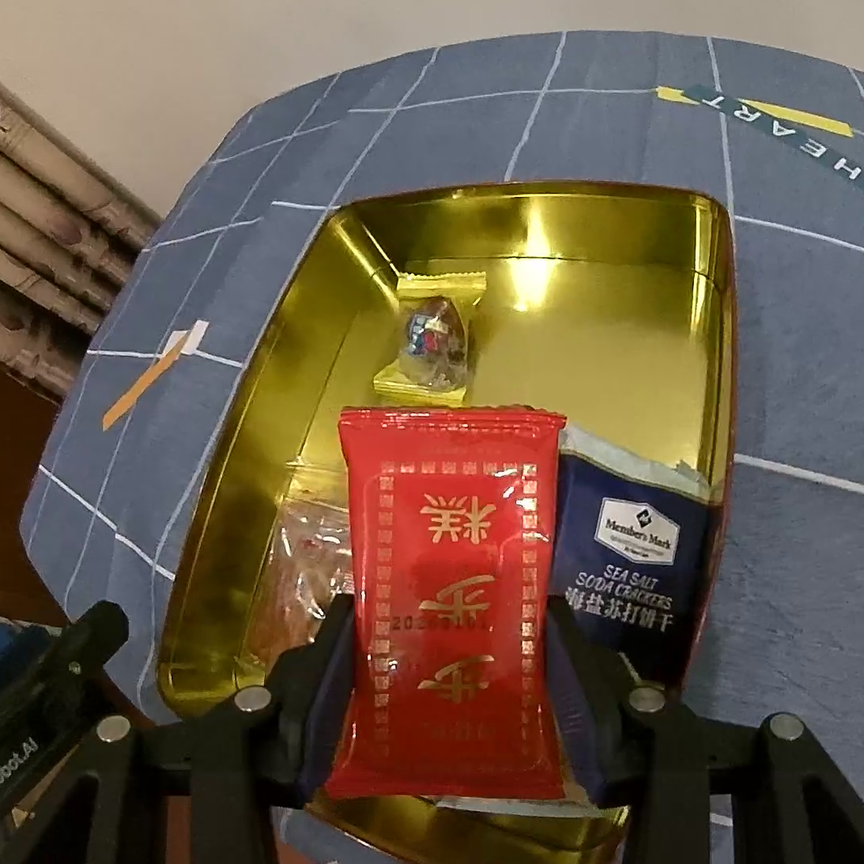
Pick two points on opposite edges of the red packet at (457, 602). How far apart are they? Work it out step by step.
Physical size ≈ 4.6 cm
Endpoints: (354, 602), (546, 603)
Apparent size = √((546 - 354)² + (603 - 602)²) = 192 px
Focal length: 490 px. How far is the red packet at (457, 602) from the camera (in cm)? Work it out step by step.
Distance = focal length · physical size / apparent size = 490 · 4.6 / 192 = 11.7 cm
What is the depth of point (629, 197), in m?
0.15
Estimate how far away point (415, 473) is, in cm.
12.5
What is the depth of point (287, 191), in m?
0.30
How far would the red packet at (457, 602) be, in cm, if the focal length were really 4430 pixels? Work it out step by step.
Distance = focal length · physical size / apparent size = 4430 · 4.6 / 192 = 106.1 cm
